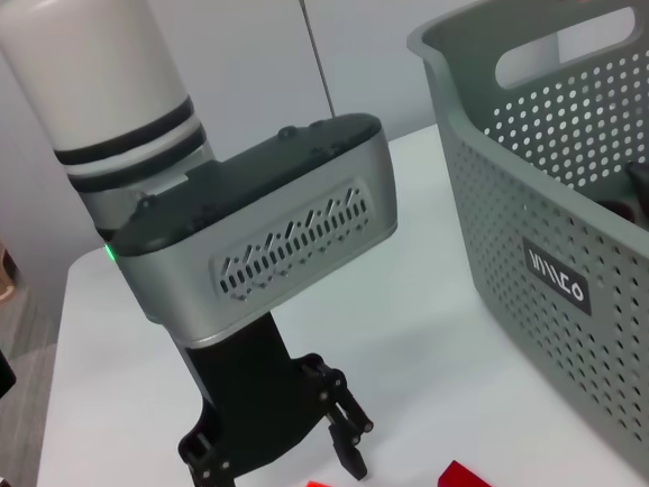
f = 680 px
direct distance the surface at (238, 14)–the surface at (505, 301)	438 mm.
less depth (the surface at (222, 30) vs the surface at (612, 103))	The surface at (612, 103).
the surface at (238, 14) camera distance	706 mm.
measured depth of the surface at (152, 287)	240 mm.
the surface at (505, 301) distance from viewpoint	428 mm.
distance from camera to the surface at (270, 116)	767 mm.
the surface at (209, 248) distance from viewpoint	239 mm.
